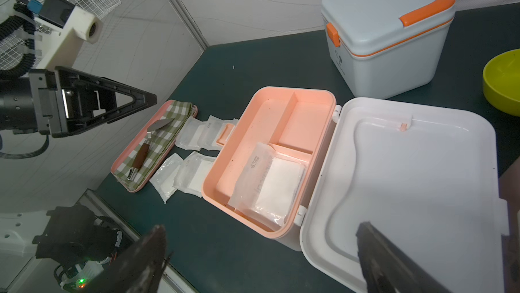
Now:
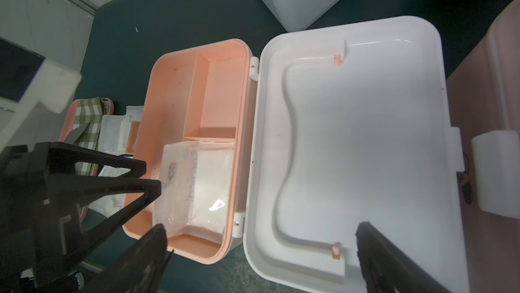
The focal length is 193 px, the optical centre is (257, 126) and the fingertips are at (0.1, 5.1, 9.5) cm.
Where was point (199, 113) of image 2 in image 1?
[281, 132]
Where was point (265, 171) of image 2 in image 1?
[327, 188]
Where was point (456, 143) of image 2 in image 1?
[503, 212]
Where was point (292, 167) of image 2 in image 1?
[350, 193]
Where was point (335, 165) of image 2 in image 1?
[388, 202]
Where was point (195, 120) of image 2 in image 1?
[278, 136]
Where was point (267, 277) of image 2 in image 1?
[315, 265]
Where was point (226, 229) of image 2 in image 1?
[289, 216]
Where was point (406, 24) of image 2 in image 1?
[467, 117]
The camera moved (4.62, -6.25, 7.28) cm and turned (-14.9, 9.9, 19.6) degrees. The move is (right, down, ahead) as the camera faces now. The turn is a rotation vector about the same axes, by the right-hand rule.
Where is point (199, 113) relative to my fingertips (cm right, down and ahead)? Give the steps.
In image 1: (281, 132)
Lens distortion: small
Corrected for the turn = (281, 132) rotated by (14.9, -9.9, -19.6) degrees = (240, 79)
Parallax in x = 240 - 199 = 41 px
Pixels from centre = 240 - 257 = -17 px
Depth = (focal length * move right - pixels from centre * move ahead) / parallax = (193 * 4.62 - (-17) * 7.28) / 41 = (891.66 - (-123.76)) / 41 = 1015.42 / 41 = 24.8 cm
Right of the camera = (x - centre x) * depth / focal length = (199 - 257) * 24.8 / 193 = -7.5 cm
Down from the camera = (y - centre y) * depth / focal length = (113 - 126) * 24.8 / 193 = -1.7 cm
From the fingertips = (right, down, depth) - fingertips = (-7.5, -1.7, 24.8) - (0.1, 5.1, 9.5) = (-7.6, -6.8, 15.3) cm
Would the fingertips close on that exact spot? no
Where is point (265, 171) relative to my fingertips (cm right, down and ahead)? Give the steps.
In image 1: (327, 188)
Lens distortion: small
Corrected for the turn = (327, 188) rotated by (14.9, -9.9, -19.6) degrees = (297, 116)
Parallax in y = 116 - 171 = -55 px
Pixels from centre = 116 - 126 = -10 px
Depth = (focal length * move down - pixels from centre * move ahead) / parallax = (193 * (-6.25) - (-10) * 7.28) / (-55) = (-1206.25 - (-72.8)) / (-55) = -1133.45 / (-55) = 20.6 cm
Right of the camera: about 0.9 cm
Down from the camera: about 4.5 cm
From the fingertips = (right, down, depth) - fingertips = (0.9, 4.5, 20.6) - (0.1, 5.1, 9.5) = (0.8, -0.6, 11.1) cm
Would the fingertips close on that exact spot? no
